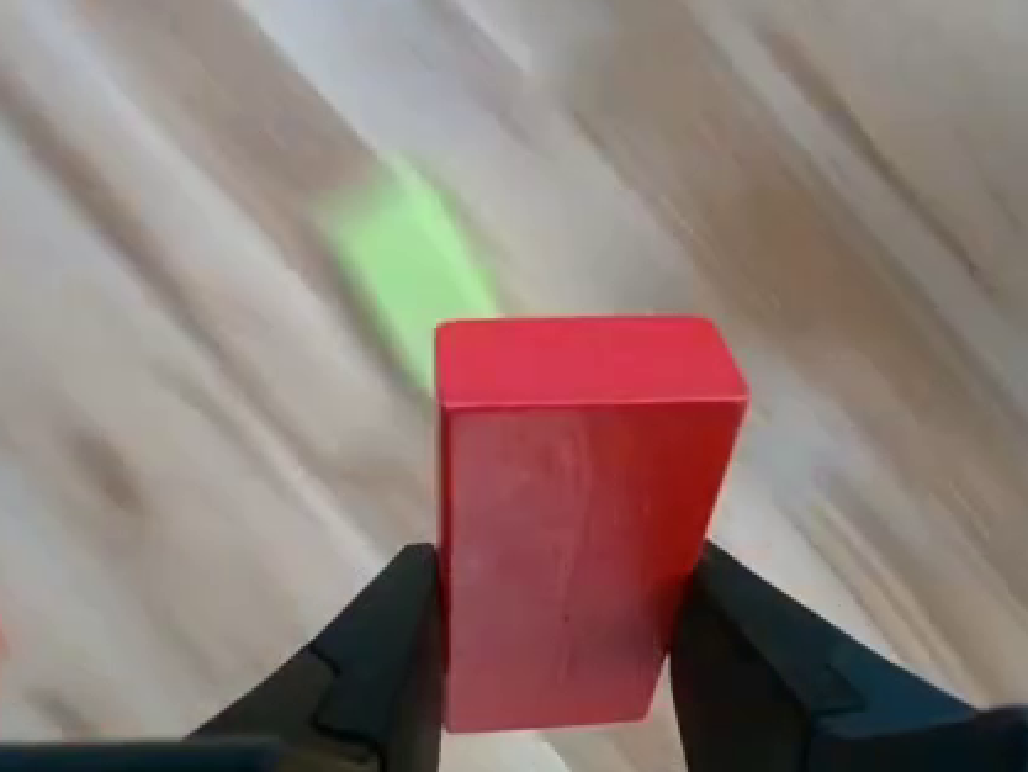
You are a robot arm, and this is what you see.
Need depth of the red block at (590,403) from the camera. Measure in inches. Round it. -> Somewhere near 3 inches.
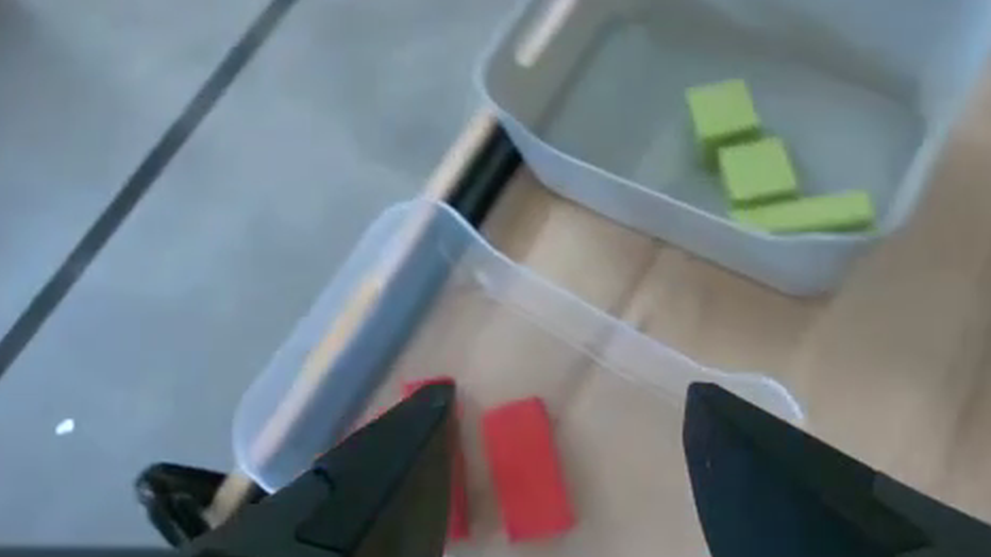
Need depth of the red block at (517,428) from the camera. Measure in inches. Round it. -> Somewhere near 13 inches.
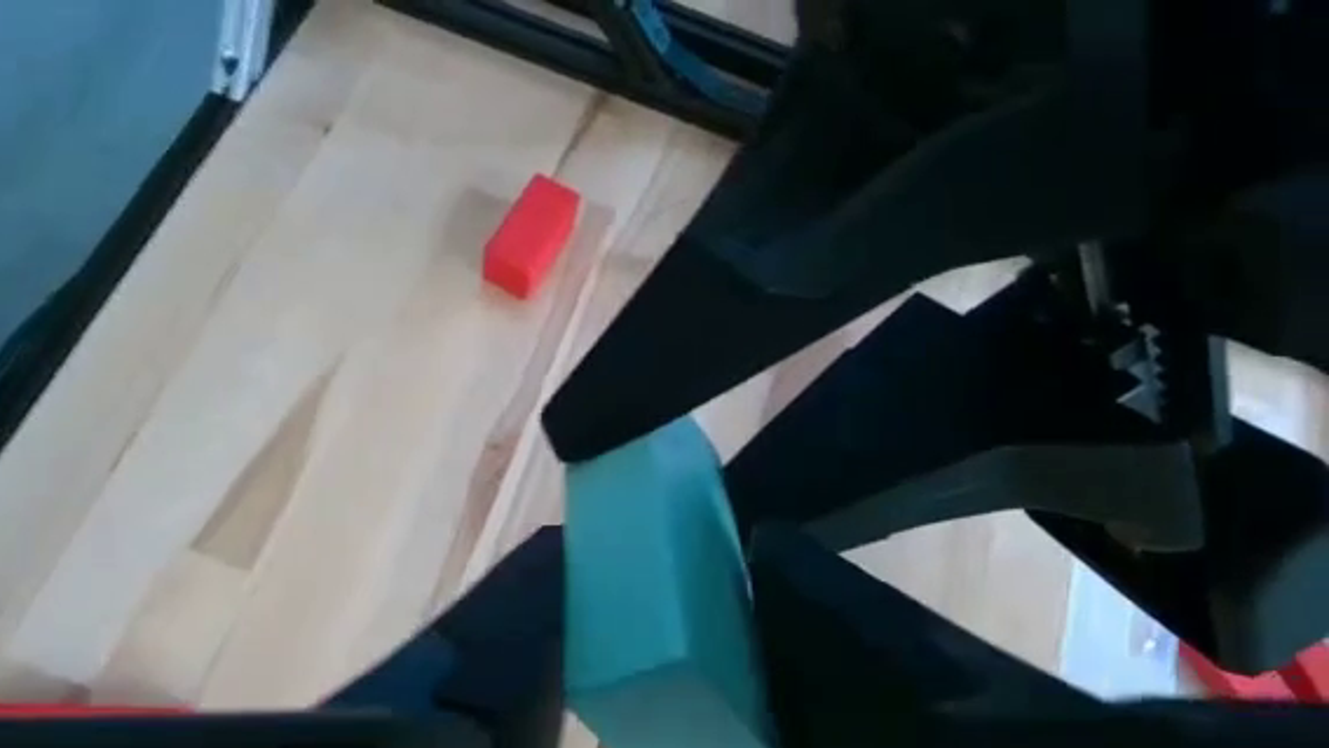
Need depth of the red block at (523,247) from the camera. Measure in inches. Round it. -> Somewhere near 16 inches.
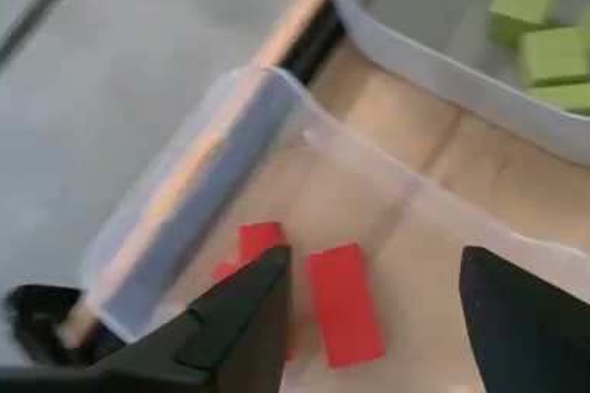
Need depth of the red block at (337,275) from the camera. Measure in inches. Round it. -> Somewhere near 11 inches.
